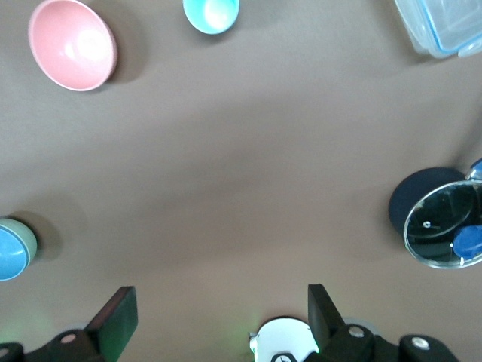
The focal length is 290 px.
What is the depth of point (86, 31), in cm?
48.6
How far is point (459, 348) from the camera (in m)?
0.70
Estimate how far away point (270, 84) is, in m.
0.51
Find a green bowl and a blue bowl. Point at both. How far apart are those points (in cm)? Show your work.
Green bowl: at (30, 243), depth ~ 62.6 cm
Blue bowl: at (10, 251), depth ~ 64.8 cm
Difference in the image plane ~ 6.6 cm
Depth difference = 64.8 - 62.6 = 2.2 cm
Total distance = sqrt(difference in the image plane**2 + depth difference**2) = sqrt(6.6**2 + 2.2**2) = 7.0 cm
